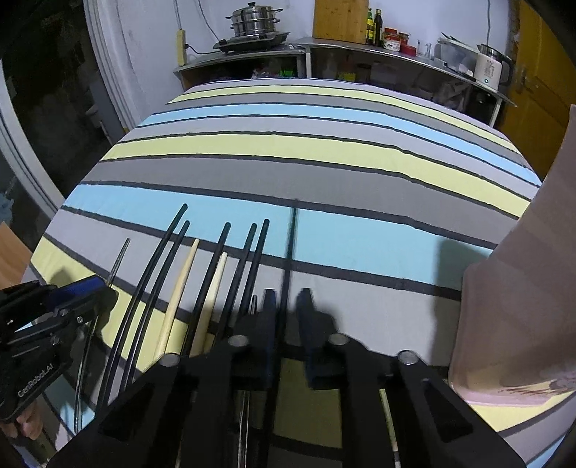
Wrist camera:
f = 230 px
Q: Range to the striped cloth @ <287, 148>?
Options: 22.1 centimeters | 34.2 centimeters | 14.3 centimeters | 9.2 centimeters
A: 22.1 centimeters
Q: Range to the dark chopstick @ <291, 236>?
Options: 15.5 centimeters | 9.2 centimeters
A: 15.5 centimeters
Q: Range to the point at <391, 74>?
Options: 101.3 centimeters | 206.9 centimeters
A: 101.3 centimeters
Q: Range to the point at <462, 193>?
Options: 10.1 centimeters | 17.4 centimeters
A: 17.4 centimeters
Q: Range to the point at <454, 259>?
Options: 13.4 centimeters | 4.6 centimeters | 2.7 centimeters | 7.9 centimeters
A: 13.4 centimeters
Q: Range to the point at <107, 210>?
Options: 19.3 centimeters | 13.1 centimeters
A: 19.3 centimeters
